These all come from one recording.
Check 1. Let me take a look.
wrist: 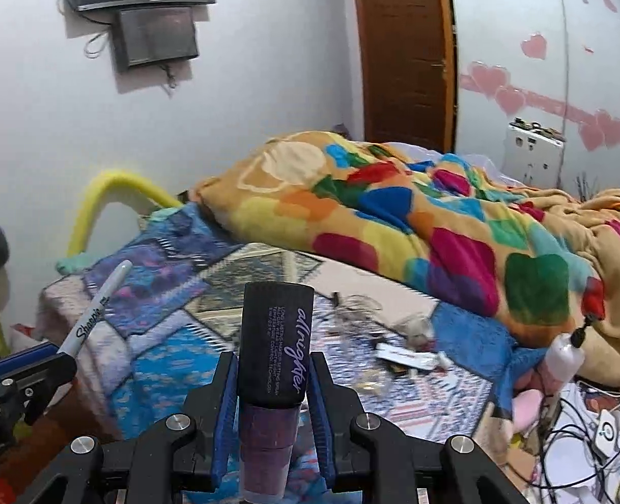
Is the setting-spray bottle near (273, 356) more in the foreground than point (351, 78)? Yes.
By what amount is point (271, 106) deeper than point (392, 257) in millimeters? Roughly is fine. 1298
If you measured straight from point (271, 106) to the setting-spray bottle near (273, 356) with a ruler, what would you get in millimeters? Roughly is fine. 2047
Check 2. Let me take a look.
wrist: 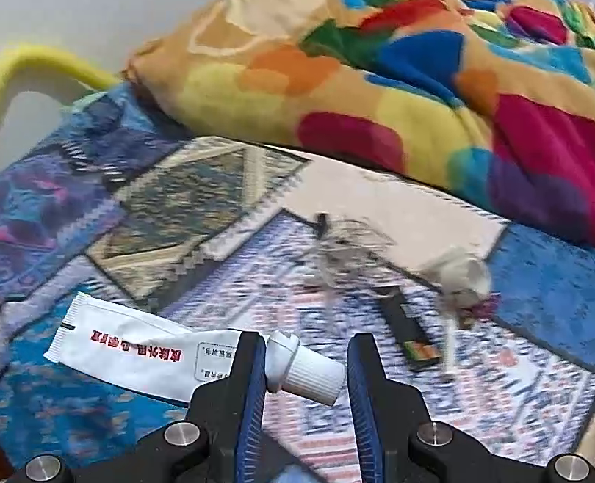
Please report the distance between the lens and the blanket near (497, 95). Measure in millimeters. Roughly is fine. 447
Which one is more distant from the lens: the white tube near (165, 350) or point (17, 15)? point (17, 15)
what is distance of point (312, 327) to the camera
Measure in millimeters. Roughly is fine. 345
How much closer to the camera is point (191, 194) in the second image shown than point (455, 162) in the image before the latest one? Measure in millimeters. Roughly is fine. 469
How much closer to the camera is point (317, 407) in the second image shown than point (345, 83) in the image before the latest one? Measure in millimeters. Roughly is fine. 2299
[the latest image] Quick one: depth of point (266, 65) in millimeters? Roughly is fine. 603
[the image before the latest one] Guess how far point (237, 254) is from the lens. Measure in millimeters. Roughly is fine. 635
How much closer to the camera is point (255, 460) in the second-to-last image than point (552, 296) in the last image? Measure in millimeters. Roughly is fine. 228
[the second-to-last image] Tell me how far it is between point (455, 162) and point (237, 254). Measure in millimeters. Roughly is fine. 798
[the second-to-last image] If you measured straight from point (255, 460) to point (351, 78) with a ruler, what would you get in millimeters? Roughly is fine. 3120
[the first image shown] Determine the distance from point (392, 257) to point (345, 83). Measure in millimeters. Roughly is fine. 2556
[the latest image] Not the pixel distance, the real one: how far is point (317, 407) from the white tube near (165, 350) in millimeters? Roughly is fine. 187
